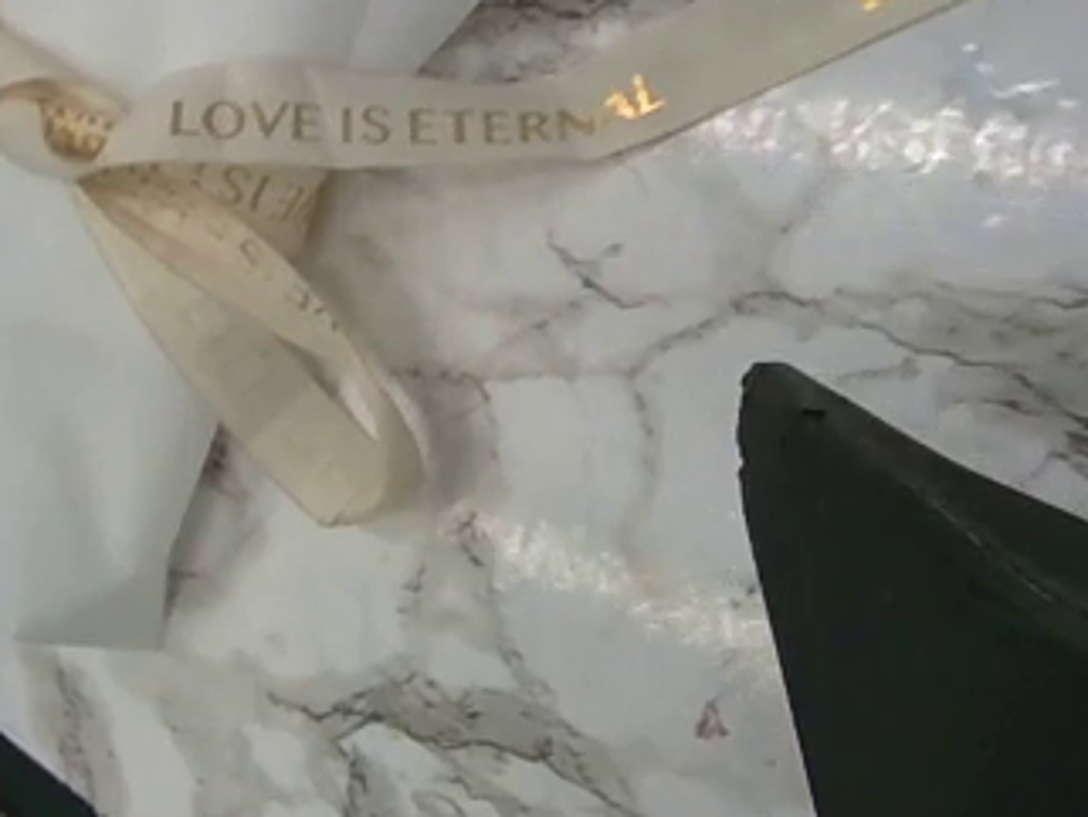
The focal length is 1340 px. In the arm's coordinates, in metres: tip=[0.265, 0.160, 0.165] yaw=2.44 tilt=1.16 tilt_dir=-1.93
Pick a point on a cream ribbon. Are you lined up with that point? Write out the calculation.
Cream ribbon: pixel (198, 177)
Where the gripper would land if lowered vertically: (841, 418)
Gap right in the image ≈ -0.136 m
Gap up in the image ≈ 0.060 m
Image right, in the arm's axes = (cos(yaw), sin(yaw)) = (cos(2.44), sin(2.44)) = (-0.764, 0.645)
Image up, in the arm's axes = (-sin(yaw), cos(yaw)) = (-0.645, -0.764)
Move = gap right · image right + gap up · image up = -0.136 · (-0.764, 0.645) + 0.060 · (-0.645, -0.764) = (0.065, -0.134) m
Goal = tip + move = (0.265, 0.160) + (0.065, -0.134) = (0.330, 0.026) m
Length of the move = √(0.065² + (-0.134)²) = 0.149 m
Lined up (within 0.02 m)? 0.149 ≥ 0.02, so no
